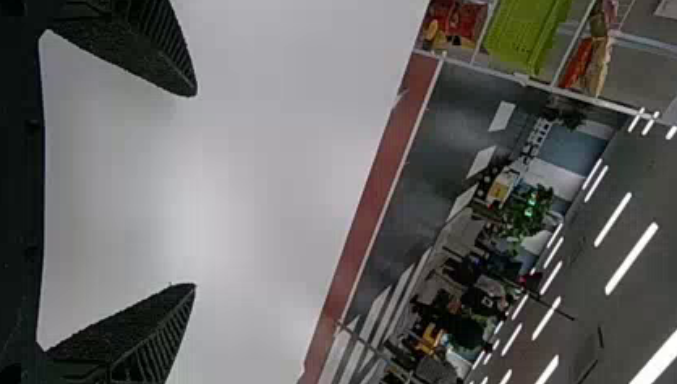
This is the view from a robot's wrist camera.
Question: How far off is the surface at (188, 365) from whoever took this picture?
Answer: 364 mm

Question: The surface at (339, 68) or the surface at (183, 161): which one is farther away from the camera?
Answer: the surface at (339, 68)

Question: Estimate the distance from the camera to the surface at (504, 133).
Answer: 7156 mm

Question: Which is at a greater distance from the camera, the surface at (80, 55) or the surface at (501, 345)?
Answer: the surface at (501, 345)

